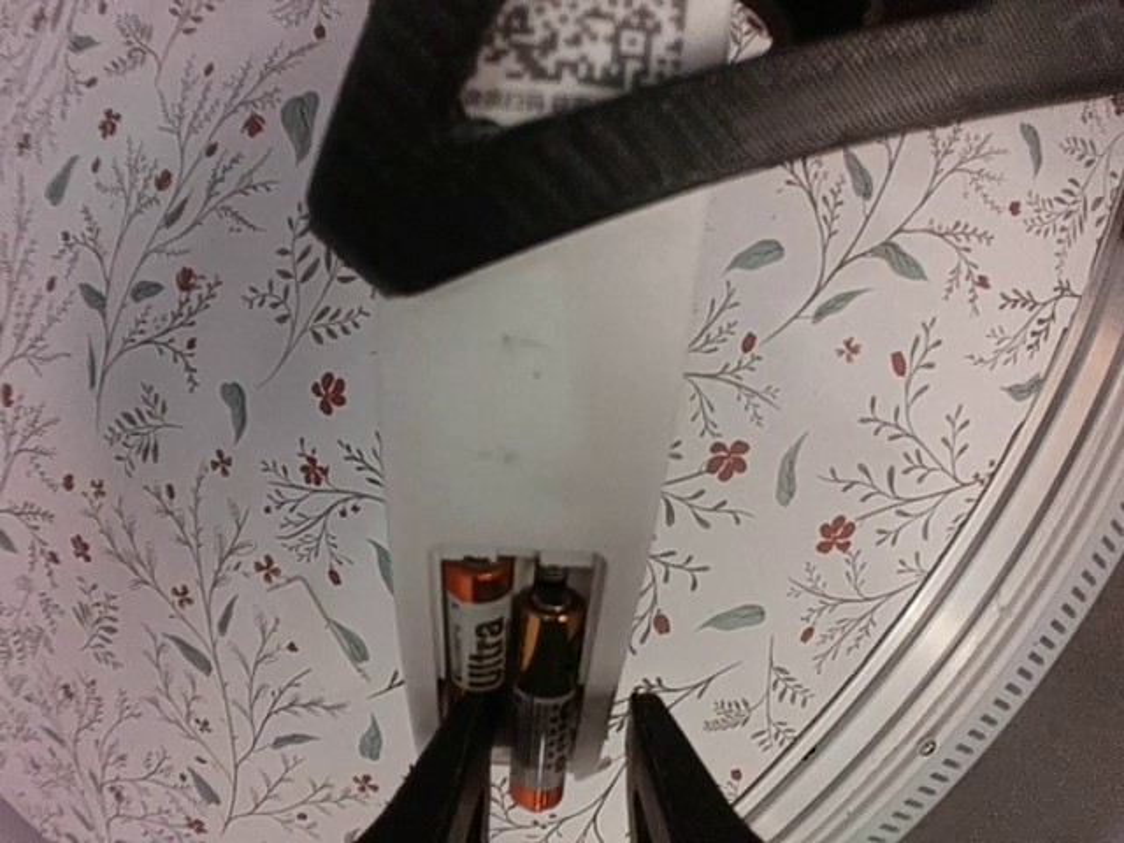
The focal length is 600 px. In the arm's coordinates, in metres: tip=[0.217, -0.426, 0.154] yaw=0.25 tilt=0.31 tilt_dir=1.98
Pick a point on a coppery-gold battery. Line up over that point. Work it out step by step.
Coppery-gold battery: at (548, 610)
Where the gripper would land: (559, 722)
Offset right in the image ≈ -0.001 m
Offset up in the image ≈ 0.025 m
Image right, in the arm's axes = (cos(yaw), sin(yaw)) = (cos(0.25), sin(0.25)) = (0.969, 0.247)
Image up, in the arm's axes = (-sin(yaw), cos(yaw)) = (-0.247, 0.969)
Move = offset right × image right + offset up × image up = -0.001 × (0.969, 0.247) + 0.025 × (-0.247, 0.969) = (-0.007, 0.024) m
Target = tip + move = (0.217, -0.426) + (-0.007, 0.024) = (0.210, -0.402) m
Length of the move = √((-0.007)² + 0.024²) = 0.025 m
Lined up already (within 0.02 m)? 0.025 ≥ 0.02, so no
